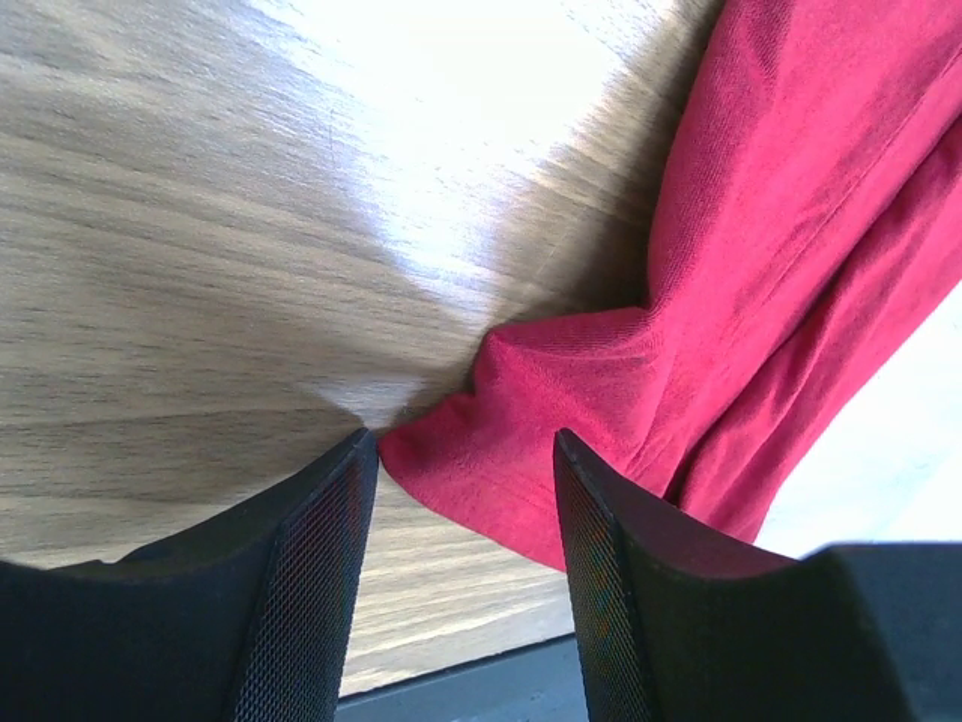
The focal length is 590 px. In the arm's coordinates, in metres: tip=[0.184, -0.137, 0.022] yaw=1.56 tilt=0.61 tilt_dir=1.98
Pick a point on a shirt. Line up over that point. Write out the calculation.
Shirt: pixel (496, 436)
Where the gripper would land: (440, 420)
Gap right in the picture ~ 0.013 m
Gap up in the picture ~ -0.007 m
Picture right, in the arm's axes = (cos(yaw), sin(yaw)) = (cos(1.56), sin(1.56)) = (0.011, 1.000)
Picture up, in the arm's axes = (-sin(yaw), cos(yaw)) = (-1.000, 0.011)
Move = gap right * picture right + gap up * picture up = 0.013 * (0.011, 1.000) + (-0.007) * (-1.000, 0.011) = (0.007, 0.013) m
New position = tip + move = (0.184, -0.137) + (0.007, 0.013) = (0.191, -0.124) m
Length of the move = sqrt(0.007**2 + 0.013**2) = 0.015 m
Lined up before the move (within 0.02 m)? 0.015 < 0.02, so yes
